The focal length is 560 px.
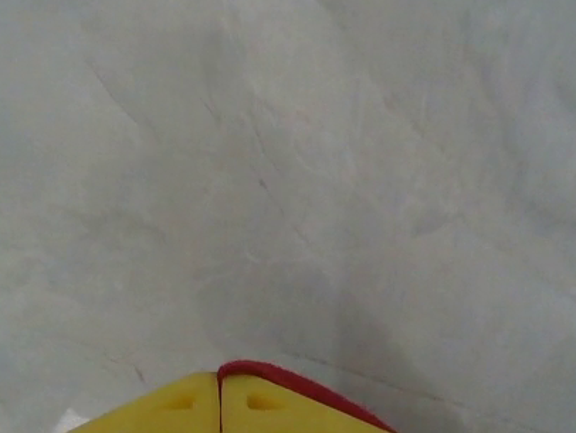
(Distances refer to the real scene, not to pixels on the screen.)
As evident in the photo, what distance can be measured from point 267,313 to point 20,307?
66 mm

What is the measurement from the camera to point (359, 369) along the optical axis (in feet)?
0.532

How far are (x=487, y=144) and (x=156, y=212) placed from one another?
0.290ft

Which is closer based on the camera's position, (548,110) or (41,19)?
(41,19)

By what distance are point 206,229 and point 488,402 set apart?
0.322 feet

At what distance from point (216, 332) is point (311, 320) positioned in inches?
1.03

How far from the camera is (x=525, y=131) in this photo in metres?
0.154

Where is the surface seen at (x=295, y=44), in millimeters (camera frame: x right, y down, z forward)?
(2, -42, 137)

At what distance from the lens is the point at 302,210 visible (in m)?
0.148

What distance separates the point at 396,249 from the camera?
0.155 m

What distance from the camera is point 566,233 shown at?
163 mm

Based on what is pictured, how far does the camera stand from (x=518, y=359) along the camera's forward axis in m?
0.170

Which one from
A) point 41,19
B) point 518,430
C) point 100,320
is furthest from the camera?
point 518,430

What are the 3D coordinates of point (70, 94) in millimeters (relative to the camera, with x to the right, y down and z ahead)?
(-53, -30, 130)

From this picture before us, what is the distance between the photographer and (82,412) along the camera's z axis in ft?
0.493

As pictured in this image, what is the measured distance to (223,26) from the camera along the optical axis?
5.24 inches

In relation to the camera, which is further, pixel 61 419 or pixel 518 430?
pixel 518 430

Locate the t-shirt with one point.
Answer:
(318, 392)
